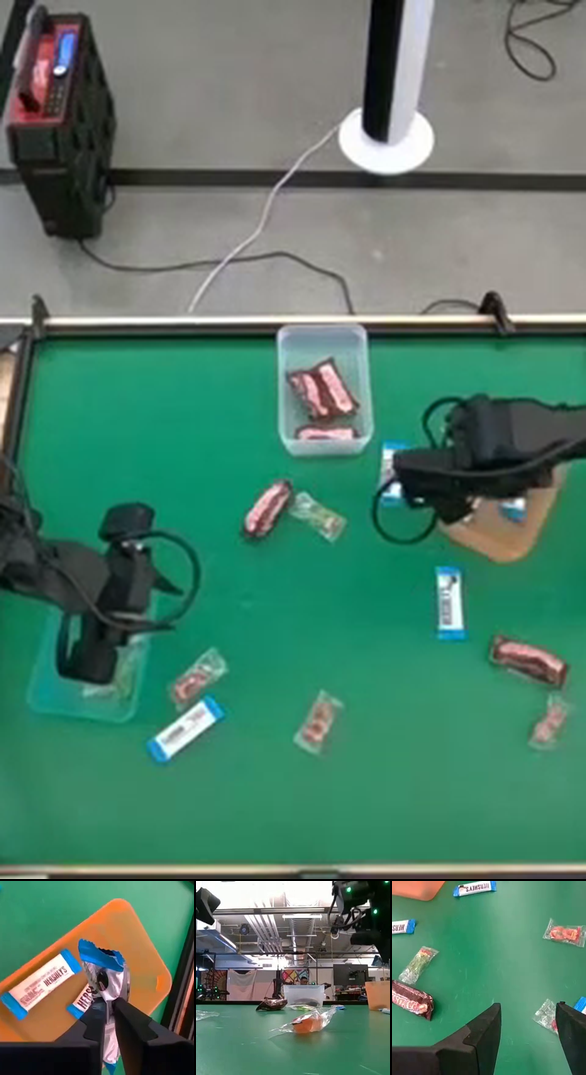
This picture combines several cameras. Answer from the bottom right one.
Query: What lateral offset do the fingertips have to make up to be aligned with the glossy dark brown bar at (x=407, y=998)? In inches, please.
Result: 6.8 to the left
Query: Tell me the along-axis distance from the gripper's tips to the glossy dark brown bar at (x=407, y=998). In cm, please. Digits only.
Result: 14.3
